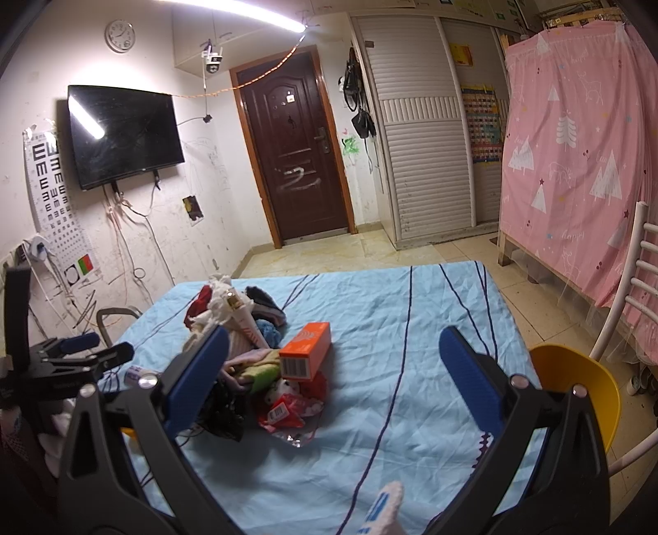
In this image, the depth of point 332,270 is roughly 2.054 m.
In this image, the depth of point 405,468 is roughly 0.121 m.
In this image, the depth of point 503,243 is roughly 1.466 m.
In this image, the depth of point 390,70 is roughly 1.488 m.
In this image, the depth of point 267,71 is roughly 1.983 m.
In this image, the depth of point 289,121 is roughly 2.247 m.
